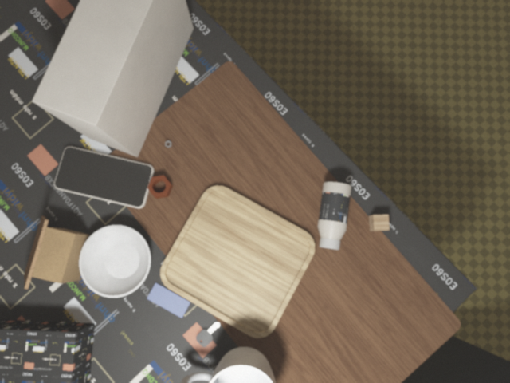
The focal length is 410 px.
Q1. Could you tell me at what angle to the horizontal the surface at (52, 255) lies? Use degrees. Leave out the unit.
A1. 0

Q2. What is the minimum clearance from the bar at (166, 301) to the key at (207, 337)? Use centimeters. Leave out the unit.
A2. 3.4

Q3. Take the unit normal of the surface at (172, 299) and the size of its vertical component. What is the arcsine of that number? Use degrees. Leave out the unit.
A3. 90

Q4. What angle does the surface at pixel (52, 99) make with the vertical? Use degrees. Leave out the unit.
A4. 90

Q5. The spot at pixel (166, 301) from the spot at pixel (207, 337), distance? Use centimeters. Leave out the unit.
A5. 8.2

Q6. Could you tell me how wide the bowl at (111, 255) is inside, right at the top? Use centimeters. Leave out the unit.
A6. 9.9

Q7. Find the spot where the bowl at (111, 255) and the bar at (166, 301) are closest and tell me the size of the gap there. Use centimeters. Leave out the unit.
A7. 2.5

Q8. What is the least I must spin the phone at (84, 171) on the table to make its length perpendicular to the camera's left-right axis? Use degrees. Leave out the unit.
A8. 75

